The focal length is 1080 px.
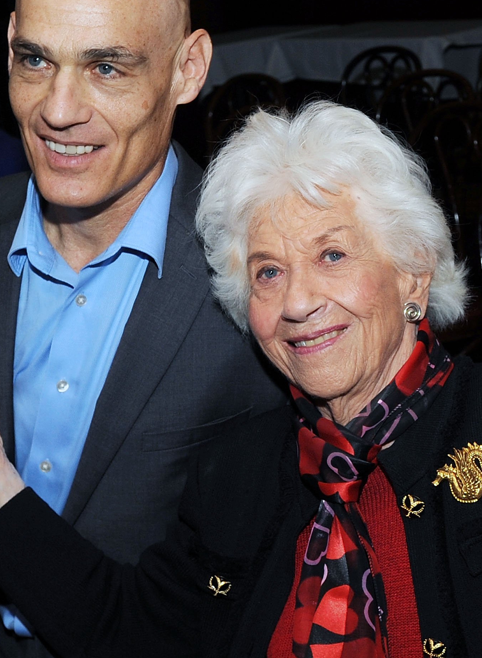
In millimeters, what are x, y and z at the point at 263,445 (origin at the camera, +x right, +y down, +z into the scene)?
(31, 165, 1527)

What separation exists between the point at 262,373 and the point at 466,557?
43cm

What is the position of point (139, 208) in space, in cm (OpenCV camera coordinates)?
(-15, -18, 159)

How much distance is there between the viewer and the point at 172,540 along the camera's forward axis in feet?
5.02

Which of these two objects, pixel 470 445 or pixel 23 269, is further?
pixel 23 269

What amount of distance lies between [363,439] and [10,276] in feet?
2.00

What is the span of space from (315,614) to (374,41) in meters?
6.03

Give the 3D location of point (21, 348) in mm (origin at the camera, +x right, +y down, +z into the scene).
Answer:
(-337, 29, 1648)

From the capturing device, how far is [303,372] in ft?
4.68

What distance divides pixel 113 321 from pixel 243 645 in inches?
20.1

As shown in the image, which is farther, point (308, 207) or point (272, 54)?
point (272, 54)

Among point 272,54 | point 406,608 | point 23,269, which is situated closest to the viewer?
point 406,608

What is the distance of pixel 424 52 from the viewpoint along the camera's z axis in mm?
6692

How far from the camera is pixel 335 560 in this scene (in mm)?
1364

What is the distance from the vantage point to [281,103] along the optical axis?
521cm

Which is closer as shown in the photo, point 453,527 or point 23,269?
point 453,527

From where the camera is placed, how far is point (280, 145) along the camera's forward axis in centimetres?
147

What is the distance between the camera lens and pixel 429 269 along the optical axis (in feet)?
4.88

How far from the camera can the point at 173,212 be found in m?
1.63

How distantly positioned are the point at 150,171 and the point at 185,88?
13 centimetres

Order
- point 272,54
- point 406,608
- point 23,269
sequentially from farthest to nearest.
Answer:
point 272,54, point 23,269, point 406,608

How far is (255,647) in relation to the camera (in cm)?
140

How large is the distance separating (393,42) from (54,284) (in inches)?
220
